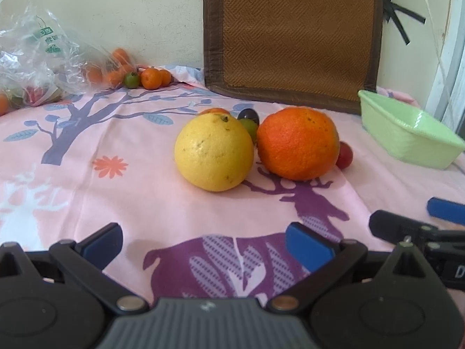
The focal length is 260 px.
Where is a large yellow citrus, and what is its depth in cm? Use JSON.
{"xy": [214, 152], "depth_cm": 18.5}
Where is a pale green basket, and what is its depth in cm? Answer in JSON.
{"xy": [411, 136], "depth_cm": 26.1}
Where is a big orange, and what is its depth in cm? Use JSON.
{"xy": [298, 143], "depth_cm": 19.7}
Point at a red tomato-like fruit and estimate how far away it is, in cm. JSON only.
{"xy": [345, 155], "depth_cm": 24.6}
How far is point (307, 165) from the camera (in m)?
0.203
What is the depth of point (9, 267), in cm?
7.0
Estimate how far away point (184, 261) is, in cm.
15.2
